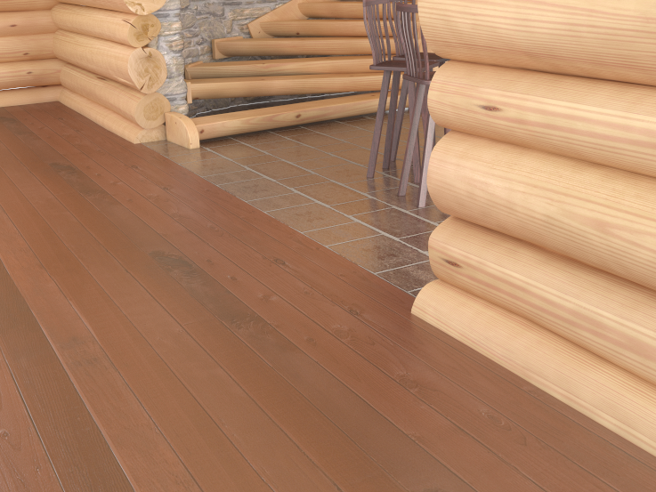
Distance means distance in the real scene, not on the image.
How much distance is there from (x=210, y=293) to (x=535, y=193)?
5.86 feet

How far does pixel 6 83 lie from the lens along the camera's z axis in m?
9.58

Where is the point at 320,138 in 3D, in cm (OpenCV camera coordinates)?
(-7, -103, 758)

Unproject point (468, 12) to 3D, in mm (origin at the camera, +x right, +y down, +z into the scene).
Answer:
(559, -932, 3206)

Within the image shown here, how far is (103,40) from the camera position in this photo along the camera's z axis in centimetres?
817

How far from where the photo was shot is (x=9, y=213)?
544cm

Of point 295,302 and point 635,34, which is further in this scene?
point 295,302

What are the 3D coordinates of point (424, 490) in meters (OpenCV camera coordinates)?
(0.31, 0.79, 2.55)

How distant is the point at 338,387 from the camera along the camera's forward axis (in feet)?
10.4

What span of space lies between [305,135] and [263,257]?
131 inches

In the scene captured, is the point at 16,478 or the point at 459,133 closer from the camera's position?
the point at 16,478

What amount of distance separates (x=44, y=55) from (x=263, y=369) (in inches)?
307

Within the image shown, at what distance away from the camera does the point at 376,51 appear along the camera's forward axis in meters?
5.99

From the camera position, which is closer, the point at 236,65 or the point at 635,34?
the point at 635,34

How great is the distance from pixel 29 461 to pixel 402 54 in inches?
187

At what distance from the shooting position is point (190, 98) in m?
7.83

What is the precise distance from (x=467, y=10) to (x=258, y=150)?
4103 mm

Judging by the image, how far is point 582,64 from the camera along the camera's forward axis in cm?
286

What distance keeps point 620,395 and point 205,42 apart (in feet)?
23.0

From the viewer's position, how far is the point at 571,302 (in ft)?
10.0

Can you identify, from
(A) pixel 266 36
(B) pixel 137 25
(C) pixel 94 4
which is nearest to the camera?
(B) pixel 137 25

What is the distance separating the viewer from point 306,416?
2.97m

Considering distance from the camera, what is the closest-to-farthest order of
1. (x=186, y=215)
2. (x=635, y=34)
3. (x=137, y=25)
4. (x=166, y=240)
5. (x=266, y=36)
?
1. (x=635, y=34)
2. (x=166, y=240)
3. (x=186, y=215)
4. (x=137, y=25)
5. (x=266, y=36)
